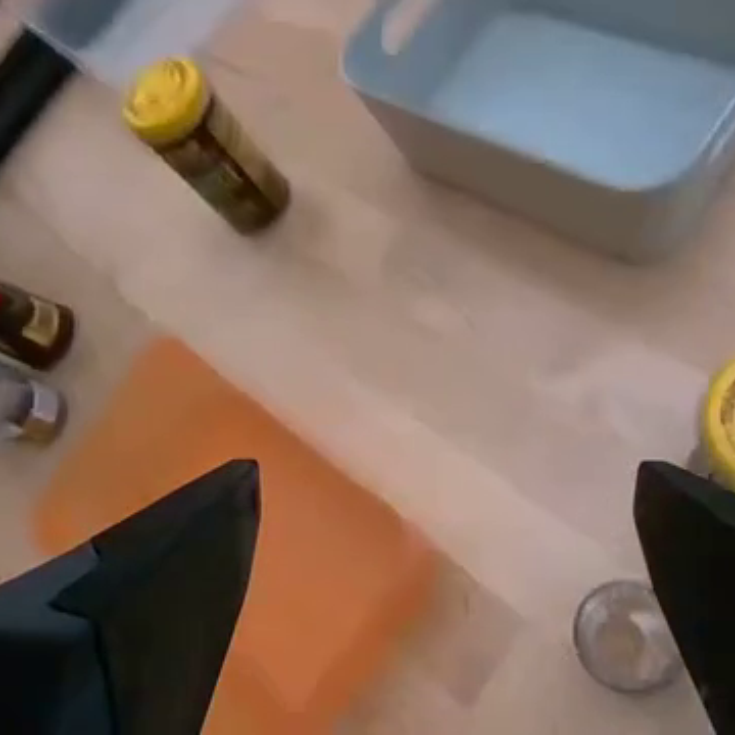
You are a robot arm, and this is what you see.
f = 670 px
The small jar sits 16.1 cm from the gripper's fingertips.
